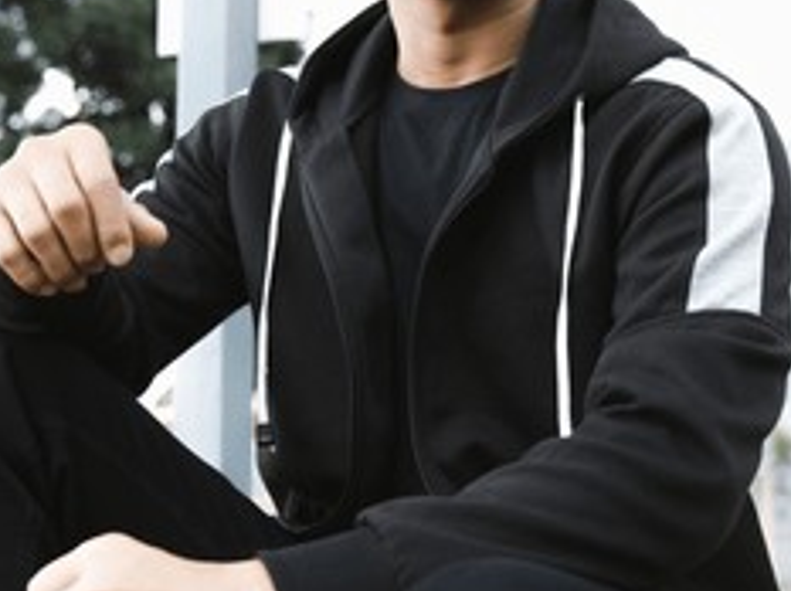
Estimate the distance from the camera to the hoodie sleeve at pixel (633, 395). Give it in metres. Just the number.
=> 1.5
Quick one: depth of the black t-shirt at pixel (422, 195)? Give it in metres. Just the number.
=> 1.8
